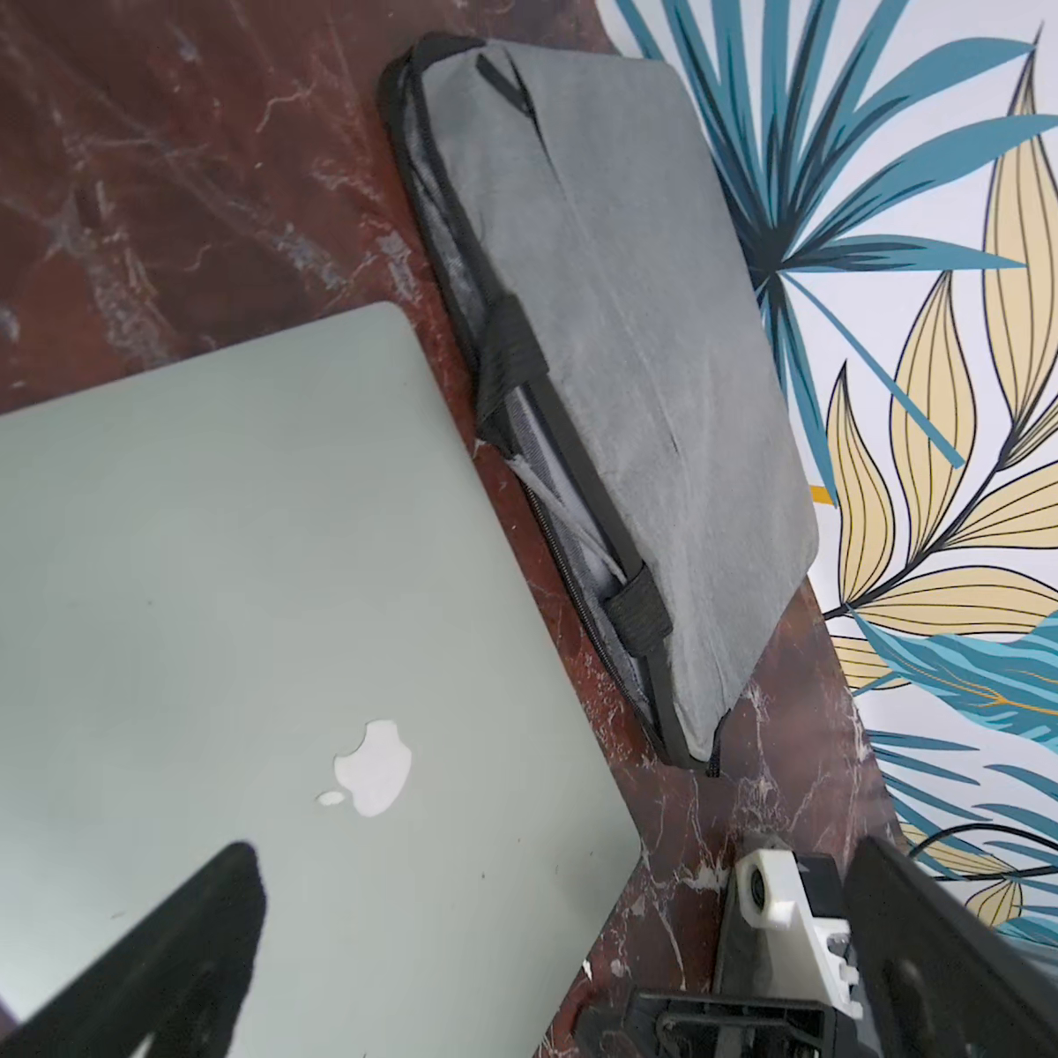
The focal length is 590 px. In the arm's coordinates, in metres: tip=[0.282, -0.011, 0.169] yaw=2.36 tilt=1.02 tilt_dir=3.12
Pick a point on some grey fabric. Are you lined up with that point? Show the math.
Grey fabric: pixel (587, 189)
Going straight down, the gripper lands at: (205, 748)
Gap right in the image: about 0.162 m
Gap up in the image: about 0.262 m
Image right, in the arm's axes = (cos(yaw), sin(yaw)) = (cos(2.36), sin(2.36)) = (-0.710, 0.704)
Image up, in the arm's axes = (-sin(yaw), cos(yaw)) = (-0.704, -0.710)
Move = gap right * image right + gap up * image up = 0.162 * (-0.710, 0.704) + 0.262 * (-0.704, -0.710) = (-0.299, -0.072) m
Goal = tip + move = (0.282, -0.011) + (-0.299, -0.072) = (-0.017, -0.083) m
Length of the move = sqrt((-0.299)^2 + (-0.072)^2) = 0.308 m
Lined up (within 0.02 m)? 0.308 >= 0.02, so no
